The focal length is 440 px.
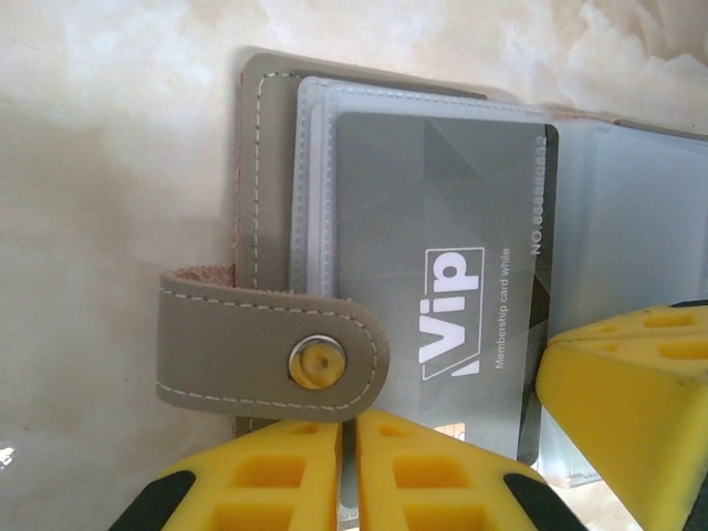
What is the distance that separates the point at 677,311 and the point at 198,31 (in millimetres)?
129

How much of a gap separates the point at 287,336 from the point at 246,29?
0.063 metres

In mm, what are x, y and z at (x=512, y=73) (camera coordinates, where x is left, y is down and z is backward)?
(-43, -51, -113)

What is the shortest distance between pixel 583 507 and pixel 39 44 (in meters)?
0.181

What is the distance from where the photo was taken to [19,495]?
79 millimetres

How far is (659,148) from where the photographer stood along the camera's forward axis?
0.400 feet

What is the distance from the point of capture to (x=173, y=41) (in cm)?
8.3

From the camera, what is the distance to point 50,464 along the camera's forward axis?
0.080 meters

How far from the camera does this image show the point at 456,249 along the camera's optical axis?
0.098 meters

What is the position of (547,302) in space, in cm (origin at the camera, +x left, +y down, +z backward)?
(-5.0, 0.8, -10.8)

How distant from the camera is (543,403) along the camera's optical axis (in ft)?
0.352

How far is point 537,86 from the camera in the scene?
11.6 centimetres

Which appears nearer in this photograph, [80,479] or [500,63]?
[80,479]

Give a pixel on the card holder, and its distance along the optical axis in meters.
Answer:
(252, 166), 0.089 meters

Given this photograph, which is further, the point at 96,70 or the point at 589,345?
the point at 589,345

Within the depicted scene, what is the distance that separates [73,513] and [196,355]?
0.044 meters

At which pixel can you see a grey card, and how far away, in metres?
(443, 277), 0.097 metres

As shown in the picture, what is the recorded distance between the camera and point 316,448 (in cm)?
7.2
